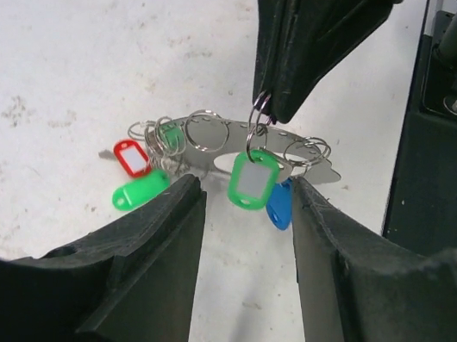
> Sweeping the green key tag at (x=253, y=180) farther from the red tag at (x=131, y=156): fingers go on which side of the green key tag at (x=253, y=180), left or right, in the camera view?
left
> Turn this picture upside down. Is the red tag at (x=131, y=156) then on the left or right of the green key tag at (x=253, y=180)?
right
